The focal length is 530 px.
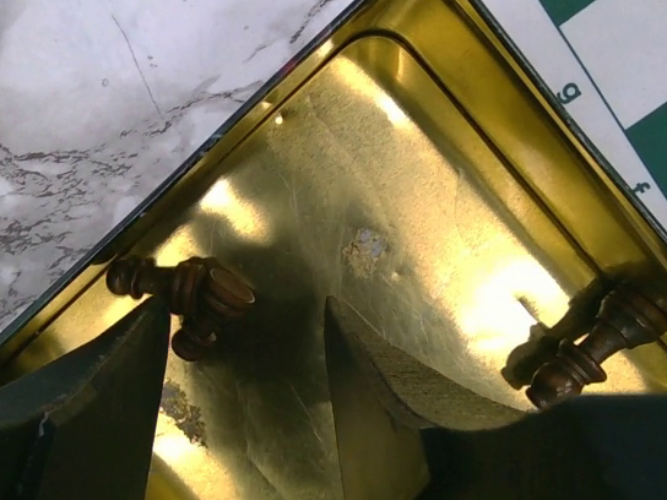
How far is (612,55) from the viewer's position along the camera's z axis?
0.167 meters

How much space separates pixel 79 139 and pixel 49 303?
5.1cm

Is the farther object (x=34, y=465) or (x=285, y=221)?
(x=285, y=221)

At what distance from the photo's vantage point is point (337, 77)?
15.8 cm

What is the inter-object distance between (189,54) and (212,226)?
52 mm

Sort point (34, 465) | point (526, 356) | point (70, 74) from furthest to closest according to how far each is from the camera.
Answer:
point (526, 356)
point (70, 74)
point (34, 465)

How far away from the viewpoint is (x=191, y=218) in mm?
159

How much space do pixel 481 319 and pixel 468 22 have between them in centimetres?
9.0

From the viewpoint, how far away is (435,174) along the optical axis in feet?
0.541

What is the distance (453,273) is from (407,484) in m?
0.111

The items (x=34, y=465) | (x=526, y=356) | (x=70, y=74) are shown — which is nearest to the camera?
(x=34, y=465)

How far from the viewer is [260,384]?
168 mm

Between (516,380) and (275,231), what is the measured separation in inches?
3.55

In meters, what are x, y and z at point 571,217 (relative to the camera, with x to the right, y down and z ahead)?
(0.070, -0.010, 0.166)

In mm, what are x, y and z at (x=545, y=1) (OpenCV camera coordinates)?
(62, -74, 163)

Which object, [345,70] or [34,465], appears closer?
[34,465]

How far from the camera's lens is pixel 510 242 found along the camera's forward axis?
0.170 meters

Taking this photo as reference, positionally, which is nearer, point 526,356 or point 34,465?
point 34,465

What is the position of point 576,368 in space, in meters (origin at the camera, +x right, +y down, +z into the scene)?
(0.070, 0.034, 0.162)

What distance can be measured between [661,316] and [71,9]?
193 mm

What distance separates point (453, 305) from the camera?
17.1 centimetres

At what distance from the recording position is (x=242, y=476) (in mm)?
172

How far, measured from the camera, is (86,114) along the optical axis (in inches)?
6.07
